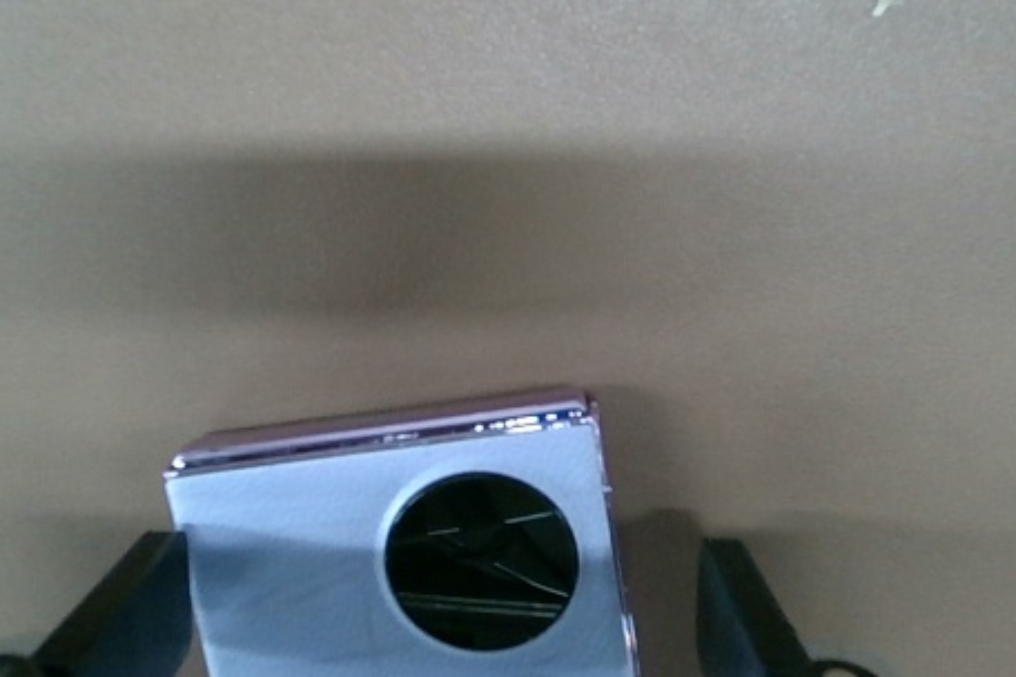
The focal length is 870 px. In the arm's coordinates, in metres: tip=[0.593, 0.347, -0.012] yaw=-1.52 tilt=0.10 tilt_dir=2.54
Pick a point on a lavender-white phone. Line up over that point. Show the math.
Lavender-white phone: pixel (297, 580)
Spot straight below the gripper: (447, 556)
Error right in the picture ≈ -0.023 m
Error up in the picture ≈ 0.008 m (measured in the arm's xy plane; from this camera angle, the point appears below the landing spot)
Picture right, in the arm's axes = (cos(yaw), sin(yaw)) = (cos(-1.52), sin(-1.52)) = (0.051, -0.999)
Picture up, in the arm's axes = (-sin(yaw), cos(yaw)) = (0.999, 0.051)
Move = error right × picture right + error up × picture up = -0.023 × (0.051, -0.999) + 0.008 × (0.999, 0.051) = (0.007, 0.023) m
New position = tip + move = (0.593, 0.347) + (0.007, 0.023) = (0.600, 0.370) m
Distance to move = √(0.007² + 0.023²) = 0.024 m
Lined up before moving (within 0.02 m)? 0.024 ≥ 0.02, so no
